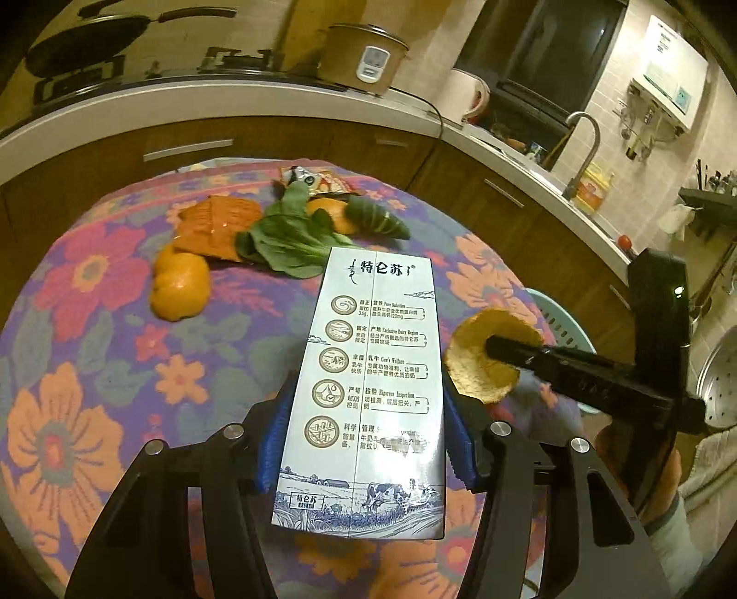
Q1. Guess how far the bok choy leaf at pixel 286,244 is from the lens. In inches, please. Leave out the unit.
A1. 8.6

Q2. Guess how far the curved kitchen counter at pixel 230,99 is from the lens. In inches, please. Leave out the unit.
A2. 11.0

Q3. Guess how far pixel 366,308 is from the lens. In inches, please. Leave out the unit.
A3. 4.8

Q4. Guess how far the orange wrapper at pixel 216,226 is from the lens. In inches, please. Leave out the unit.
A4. 7.6

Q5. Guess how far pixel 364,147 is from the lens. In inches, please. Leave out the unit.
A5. 23.1

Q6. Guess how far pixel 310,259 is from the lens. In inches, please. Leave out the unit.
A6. 9.0

